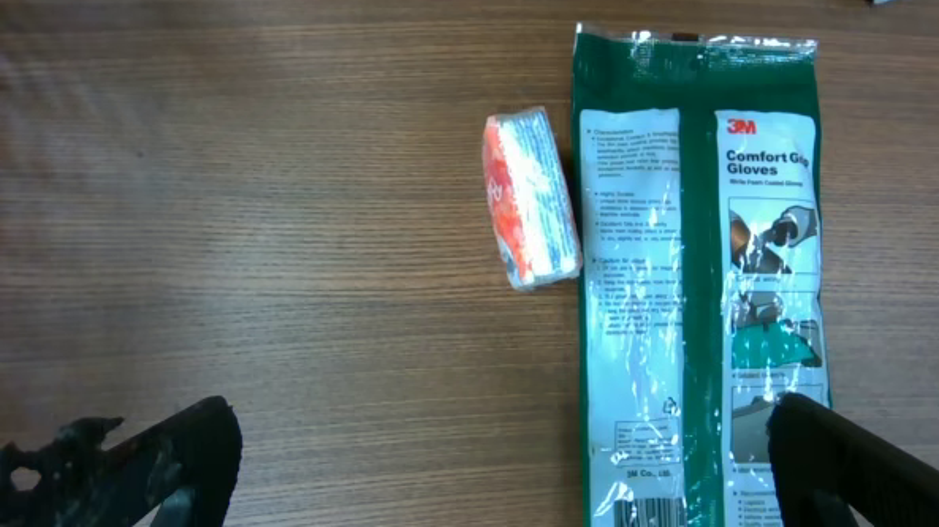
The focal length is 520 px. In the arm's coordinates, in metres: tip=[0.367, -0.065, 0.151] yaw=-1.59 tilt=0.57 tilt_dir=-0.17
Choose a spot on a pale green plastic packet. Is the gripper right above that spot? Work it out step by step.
Pale green plastic packet: at (694, 133)
Where the gripper would land: (474, 346)
Offset right in the picture ~ 0.111 m
Offset up in the picture ~ 0.109 m
Picture right, in the arm's axes = (cos(yaw), sin(yaw)) = (cos(-1.59), sin(-1.59)) = (-0.019, -1.000)
Picture up, in the arm's axes = (-sin(yaw), cos(yaw)) = (1.000, -0.019)
Move = offset right * picture right + offset up * picture up = 0.111 * (-0.019, -1.000) + 0.109 * (1.000, -0.019) = (0.107, -0.113) m
Goal = tip + move = (0.367, -0.065) + (0.107, -0.113) = (0.474, -0.178) m
Distance to move = sqrt(0.107**2 + (-0.113)**2) = 0.156 m
Lined up (within 0.02 m)? 0.156 >= 0.02, so no
